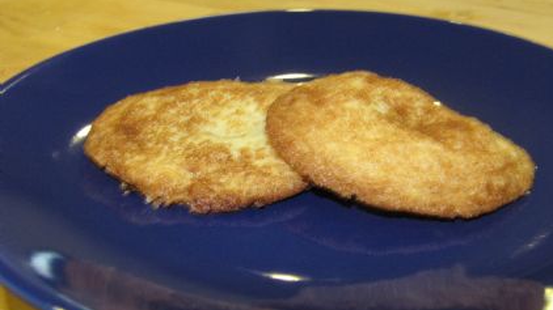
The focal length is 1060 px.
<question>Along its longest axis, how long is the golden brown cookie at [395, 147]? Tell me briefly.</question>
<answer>Maybe 83 millimeters.</answer>
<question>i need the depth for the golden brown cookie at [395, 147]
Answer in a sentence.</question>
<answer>The depth is 320 millimeters.</answer>
